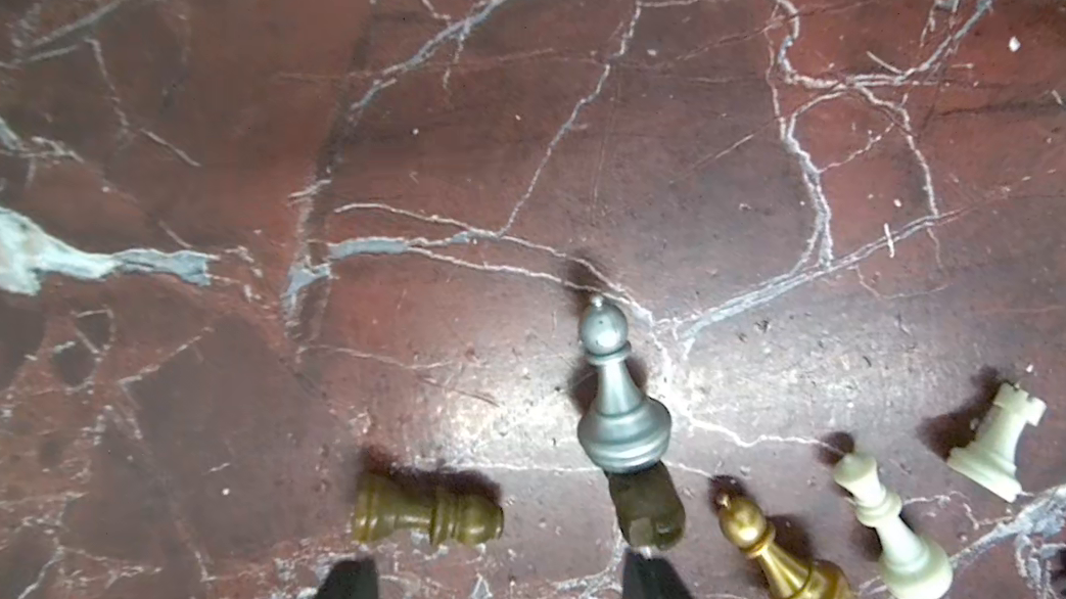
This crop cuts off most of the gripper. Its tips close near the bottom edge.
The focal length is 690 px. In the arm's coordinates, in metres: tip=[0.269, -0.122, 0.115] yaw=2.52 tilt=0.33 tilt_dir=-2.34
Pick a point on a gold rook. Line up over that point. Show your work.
Gold rook: at (426, 511)
Going straight down, the gripper lands at: (480, 333)
Gap right in the image: about -0.016 m
Gap up in the image: about -0.046 m
Image right, in the arm's axes = (cos(yaw), sin(yaw)) = (cos(2.52), sin(2.52)) = (-0.813, 0.582)
Image up, in the arm's axes = (-sin(yaw), cos(yaw)) = (-0.582, -0.813)
Move = gap right * image right + gap up * image up = -0.016 * (-0.813, 0.582) + (-0.046) * (-0.582, -0.813) = (0.040, 0.028) m
Target = tip + move = (0.269, -0.122) + (0.040, 0.028) = (0.309, -0.094) m
Length of the move = sqrt(0.040^2 + 0.028^2) = 0.049 m
Lined up to begin with (within 0.02 m)? 0.049 >= 0.02, so no
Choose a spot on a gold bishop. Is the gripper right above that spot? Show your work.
Gold bishop: at (792, 576)
Going straight down, the gripper lands at: (480, 333)
Gap right in the image: about 0.088 m
Gap up in the image: about -0.064 m
Image right, in the arm's axes = (cos(yaw), sin(yaw)) = (cos(2.52), sin(2.52)) = (-0.813, 0.582)
Image up, in the arm's axes = (-sin(yaw), cos(yaw)) = (-0.582, -0.813)
Move = gap right * image right + gap up * image up = 0.088 * (-0.813, 0.582) + (-0.064) * (-0.582, -0.813) = (-0.034, 0.103) m
Target = tip + move = (0.269, -0.122) + (-0.034, 0.103) = (0.235, -0.019) m
Length of the move = sqrt((-0.034)^2 + 0.103^2) = 0.108 m
Lined up (within 0.02 m)? 0.108 >= 0.02, so no
